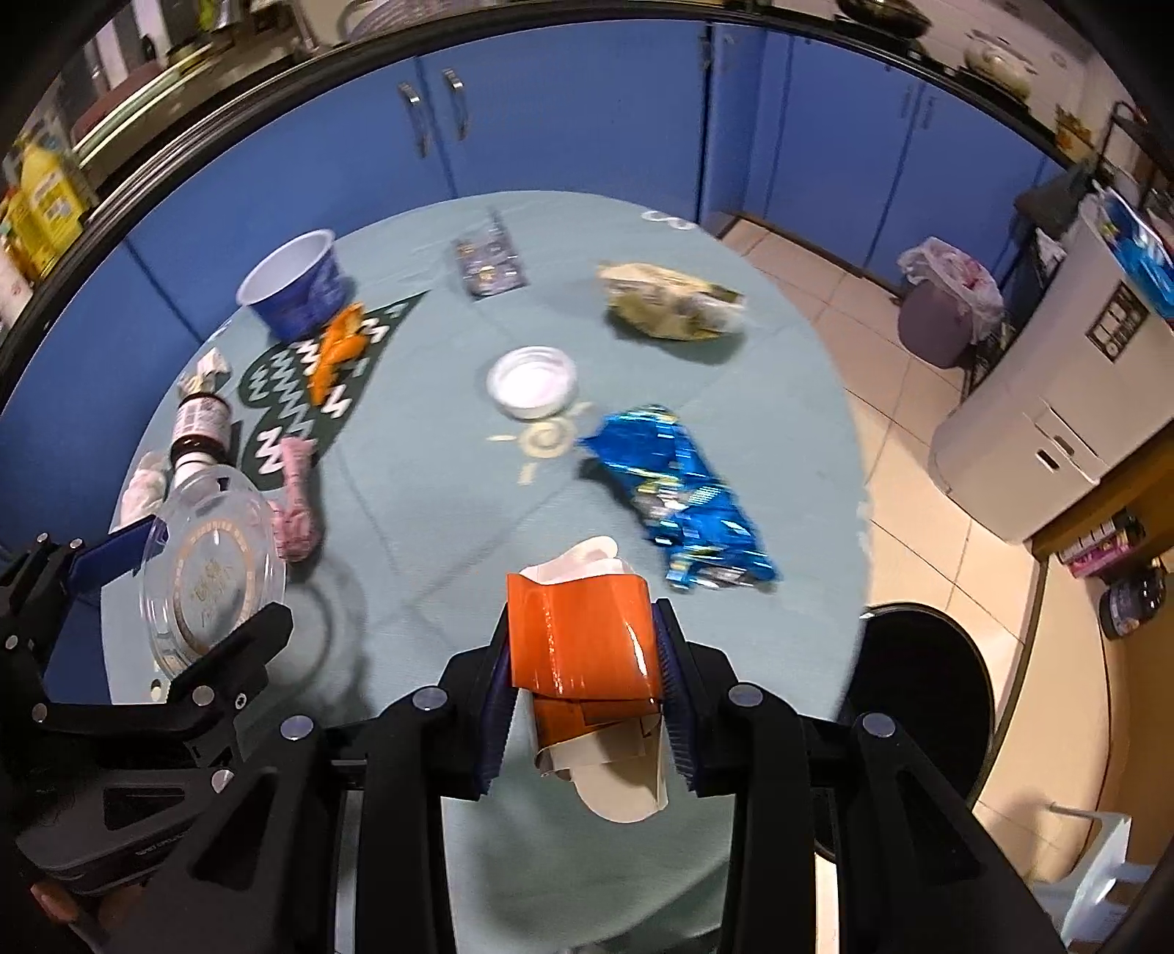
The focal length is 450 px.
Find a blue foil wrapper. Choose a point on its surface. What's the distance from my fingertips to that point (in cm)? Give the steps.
Where the fingertips would meet: pixel (591, 621), depth ≈ 12.9 cm
Blue foil wrapper: pixel (690, 514), depth ≈ 16.3 cm
Ahead = object depth - fingertip depth = 16.3 - 12.9 = 3.4 cm
Right of the fingertips ≈ 3.7 cm
Down from the fingertips ≈ -3.0 cm
Straight-line distance = √(ahead² + right² + down²) = √(3.4² + 3.7² + (-3.0)²) = 5.9 cm
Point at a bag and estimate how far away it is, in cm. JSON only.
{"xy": [935, 260], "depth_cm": 76.6}
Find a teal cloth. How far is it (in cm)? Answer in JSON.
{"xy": [430, 518], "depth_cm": 19.5}
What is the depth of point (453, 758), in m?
0.063
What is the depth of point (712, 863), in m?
0.121
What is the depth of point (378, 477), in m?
0.208
